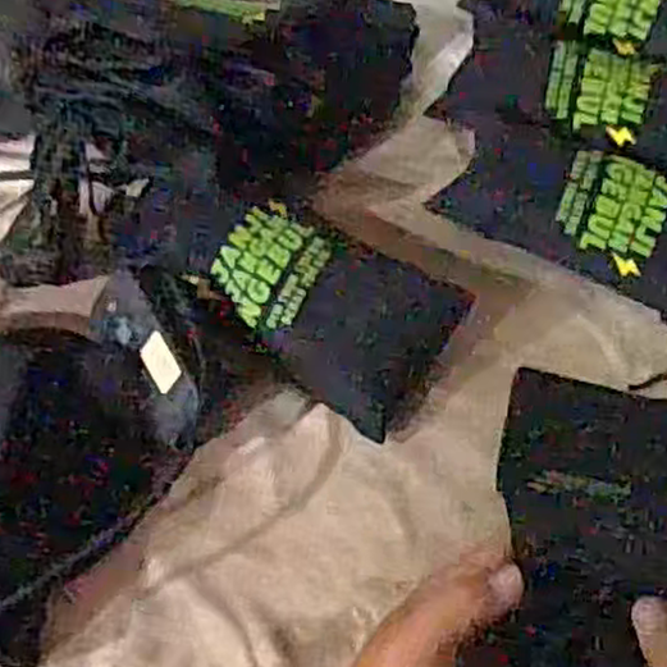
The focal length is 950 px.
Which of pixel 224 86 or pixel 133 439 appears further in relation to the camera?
pixel 224 86

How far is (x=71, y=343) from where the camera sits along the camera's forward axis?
1.822 ft

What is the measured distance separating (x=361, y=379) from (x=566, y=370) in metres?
0.12

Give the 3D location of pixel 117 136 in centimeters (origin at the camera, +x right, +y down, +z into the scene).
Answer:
(-13.1, -12.0, 59.0)

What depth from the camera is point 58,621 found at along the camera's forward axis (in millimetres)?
502

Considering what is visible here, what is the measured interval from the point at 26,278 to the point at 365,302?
211 millimetres

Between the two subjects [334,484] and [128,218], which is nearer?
[334,484]

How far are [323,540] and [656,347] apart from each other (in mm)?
222

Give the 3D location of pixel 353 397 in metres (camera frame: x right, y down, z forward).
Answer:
(0.012, 0.036, 0.533)

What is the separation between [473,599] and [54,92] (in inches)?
16.50

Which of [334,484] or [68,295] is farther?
[68,295]

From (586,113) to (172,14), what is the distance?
10.45 inches

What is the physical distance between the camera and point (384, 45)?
62.8cm

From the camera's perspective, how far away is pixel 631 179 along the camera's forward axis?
1.770 ft

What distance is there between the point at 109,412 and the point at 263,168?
0.549 feet

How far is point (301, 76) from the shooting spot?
60.7cm

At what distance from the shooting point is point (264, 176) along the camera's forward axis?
565mm

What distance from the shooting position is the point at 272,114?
1.924 ft

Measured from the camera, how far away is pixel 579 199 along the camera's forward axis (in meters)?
0.54

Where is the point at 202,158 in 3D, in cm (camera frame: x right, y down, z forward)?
(-7.7, -10.3, 56.8)

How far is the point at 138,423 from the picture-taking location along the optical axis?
534 mm
